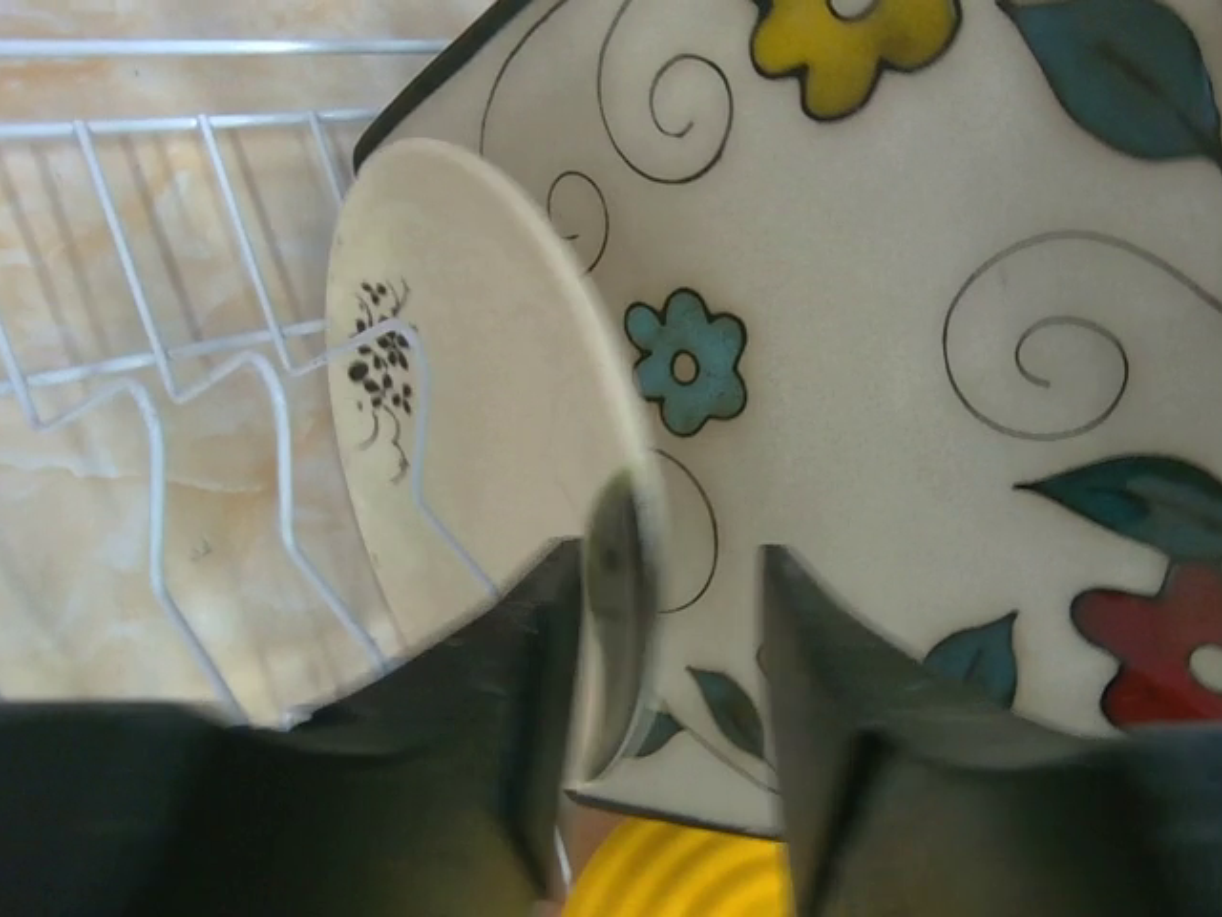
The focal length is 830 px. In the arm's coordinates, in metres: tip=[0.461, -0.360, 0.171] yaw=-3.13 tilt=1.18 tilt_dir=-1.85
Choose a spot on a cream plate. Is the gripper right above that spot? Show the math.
Cream plate: pixel (474, 363)
Going straight down, the gripper lands at: (637, 569)
Offset right in the picture ≈ -0.020 m
Offset up in the picture ≈ 0.047 m
Picture right, in the arm's axes = (cos(yaw), sin(yaw)) = (cos(-3.13), sin(-3.13)) = (-1.000, -0.012)
Picture up, in the arm's axes = (-sin(yaw), cos(yaw)) = (0.012, -1.000)
Move = offset right × picture right + offset up × picture up = -0.020 × (-1.000, -0.012) + 0.047 × (0.012, -1.000) = (0.021, -0.047) m
New position = tip + move = (0.461, -0.360) + (0.021, -0.047) = (0.482, -0.407) m
Distance to move = √(0.021² + (-0.047)²) = 0.051 m
Lined up (within 0.02 m)? 0.051 ≥ 0.02, so no
